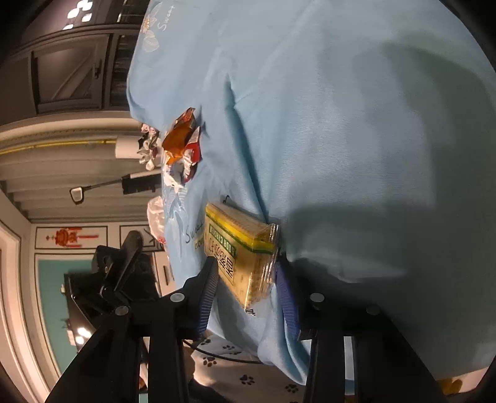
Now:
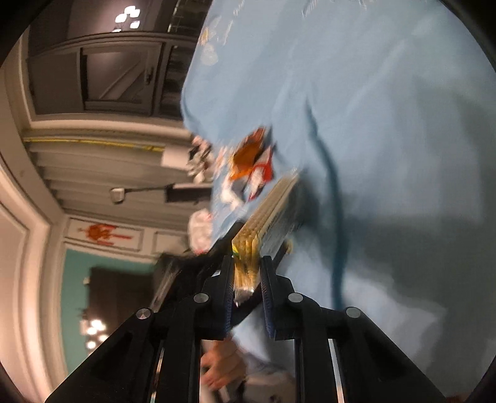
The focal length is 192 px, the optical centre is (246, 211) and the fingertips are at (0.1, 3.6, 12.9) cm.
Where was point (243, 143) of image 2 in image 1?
[173, 125]
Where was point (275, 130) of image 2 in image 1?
[203, 111]
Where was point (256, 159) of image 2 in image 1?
[187, 140]
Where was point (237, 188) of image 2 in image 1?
[176, 171]
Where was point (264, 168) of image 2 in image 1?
[193, 148]
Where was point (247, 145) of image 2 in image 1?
[176, 127]
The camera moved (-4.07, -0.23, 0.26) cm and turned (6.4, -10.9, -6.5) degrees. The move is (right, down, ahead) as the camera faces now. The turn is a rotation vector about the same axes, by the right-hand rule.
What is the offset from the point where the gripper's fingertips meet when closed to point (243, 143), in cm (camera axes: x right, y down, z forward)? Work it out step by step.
In image 1: (173, 125)
Lens distortion: too large to triangulate
Depth by eye ≈ 28.5 cm
Right of the camera ≈ -0.5 cm
Down from the camera ≈ -10.6 cm
From the fingertips = (right, down, depth) − fingertips = (-0.5, -10.6, 28.5) − (0.1, 3.6, 12.9) = (-0.6, -14.2, 15.6) cm
Is that point where the fingertips would close? no
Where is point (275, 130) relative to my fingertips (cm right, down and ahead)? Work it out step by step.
In image 1: (203, 111)
Lens distortion: too large to triangulate
Depth by eye ≈ 26.5 cm
Right of the camera ≈ 4.2 cm
Down from the camera ≈ -12.0 cm
From the fingertips = (right, down, depth) − fingertips = (4.2, -12.0, 26.5) − (0.1, 3.6, 12.9) = (4.1, -15.6, 13.6) cm
Is that point where the fingertips would close? no
